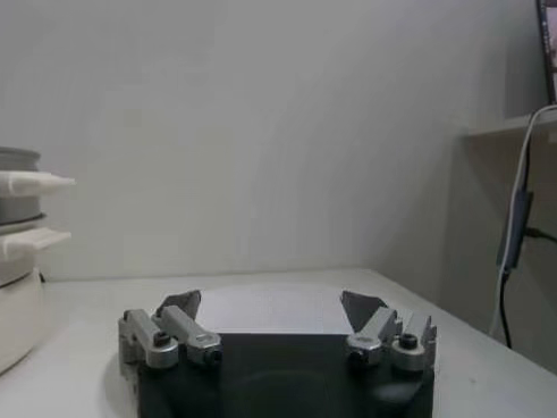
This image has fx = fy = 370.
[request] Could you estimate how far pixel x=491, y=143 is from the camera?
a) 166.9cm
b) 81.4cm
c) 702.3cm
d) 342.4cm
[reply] b)
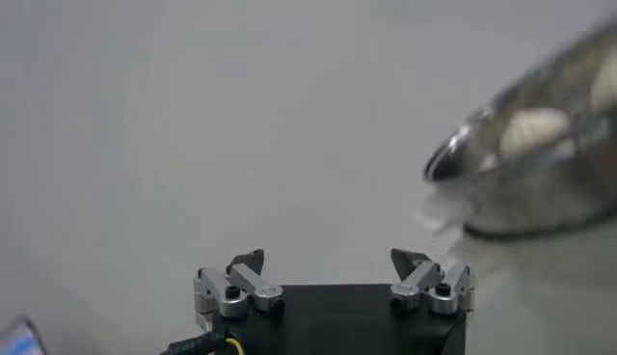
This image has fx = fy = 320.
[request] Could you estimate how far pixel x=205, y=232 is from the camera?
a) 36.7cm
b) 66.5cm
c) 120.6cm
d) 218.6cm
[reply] b)
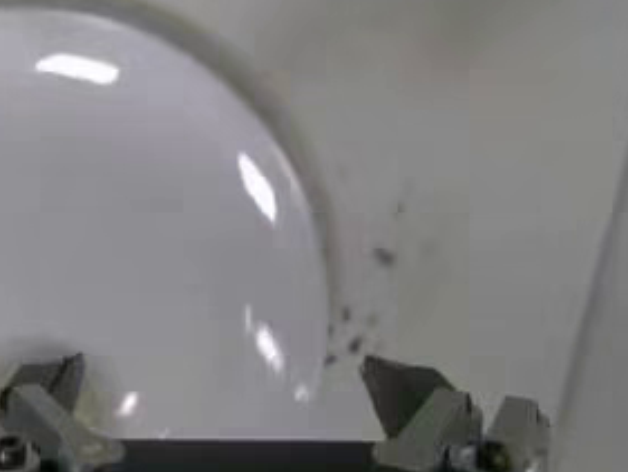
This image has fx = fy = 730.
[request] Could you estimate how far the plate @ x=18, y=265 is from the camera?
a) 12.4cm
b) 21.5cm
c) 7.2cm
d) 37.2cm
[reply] d)
